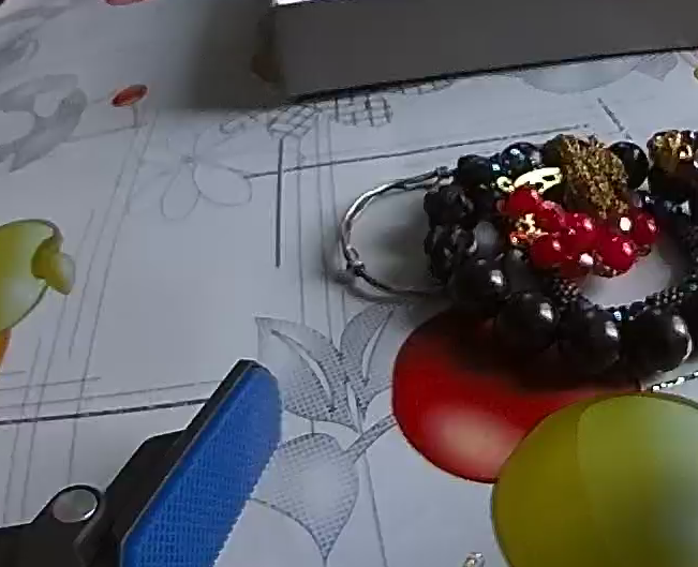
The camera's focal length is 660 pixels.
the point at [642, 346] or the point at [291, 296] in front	the point at [642, 346]
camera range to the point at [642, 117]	0.21 metres
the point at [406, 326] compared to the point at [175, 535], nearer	the point at [175, 535]
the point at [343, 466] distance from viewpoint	0.14 metres
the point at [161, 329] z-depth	0.17 metres
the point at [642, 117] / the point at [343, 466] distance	0.16 metres
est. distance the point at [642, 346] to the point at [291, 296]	0.09 metres
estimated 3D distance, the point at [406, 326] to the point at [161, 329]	0.07 metres
